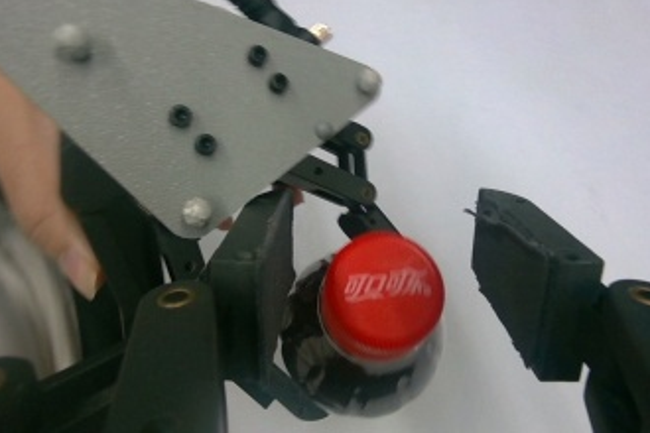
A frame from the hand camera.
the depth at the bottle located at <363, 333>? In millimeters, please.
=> 88
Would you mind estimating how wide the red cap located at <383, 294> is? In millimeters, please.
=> 26
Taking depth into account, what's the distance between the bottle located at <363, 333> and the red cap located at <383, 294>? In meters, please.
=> 0.01
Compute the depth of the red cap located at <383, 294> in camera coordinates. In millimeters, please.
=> 91
